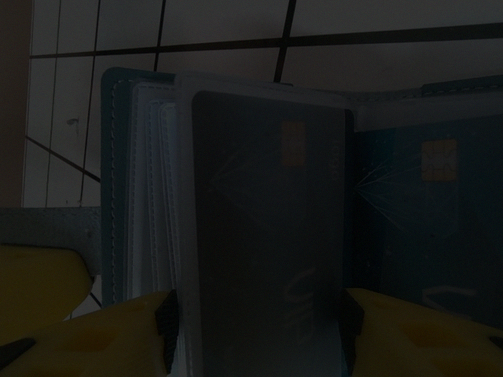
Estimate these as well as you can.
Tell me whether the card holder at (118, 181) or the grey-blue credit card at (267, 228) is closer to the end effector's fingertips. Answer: grey-blue credit card
